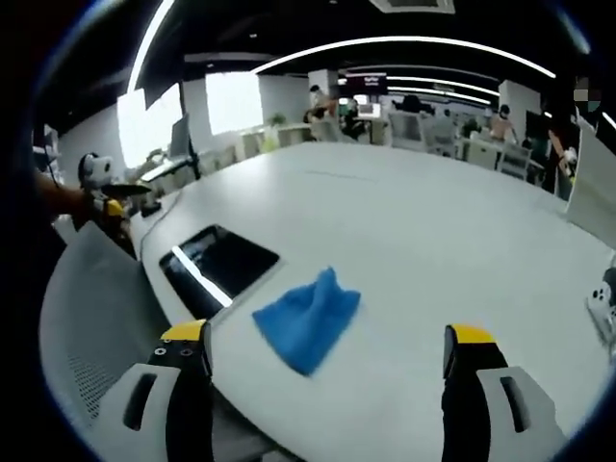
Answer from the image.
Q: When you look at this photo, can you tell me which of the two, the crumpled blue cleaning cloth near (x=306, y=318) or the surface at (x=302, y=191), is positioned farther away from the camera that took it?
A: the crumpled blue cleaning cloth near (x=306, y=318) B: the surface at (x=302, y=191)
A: B: the surface at (x=302, y=191)
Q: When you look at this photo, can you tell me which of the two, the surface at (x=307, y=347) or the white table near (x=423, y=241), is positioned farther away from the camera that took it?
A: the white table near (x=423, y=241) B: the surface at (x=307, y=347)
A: A: the white table near (x=423, y=241)
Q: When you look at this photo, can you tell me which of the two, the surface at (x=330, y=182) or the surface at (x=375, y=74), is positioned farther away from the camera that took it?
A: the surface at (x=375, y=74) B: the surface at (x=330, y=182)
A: A: the surface at (x=375, y=74)
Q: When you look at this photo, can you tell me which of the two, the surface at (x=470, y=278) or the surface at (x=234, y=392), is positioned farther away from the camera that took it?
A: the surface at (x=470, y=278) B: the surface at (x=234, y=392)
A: A: the surface at (x=470, y=278)
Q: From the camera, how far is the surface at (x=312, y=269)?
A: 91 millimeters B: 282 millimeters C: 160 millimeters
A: B: 282 millimeters
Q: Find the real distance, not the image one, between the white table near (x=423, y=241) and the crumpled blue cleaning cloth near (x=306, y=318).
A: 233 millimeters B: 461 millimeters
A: A: 233 millimeters
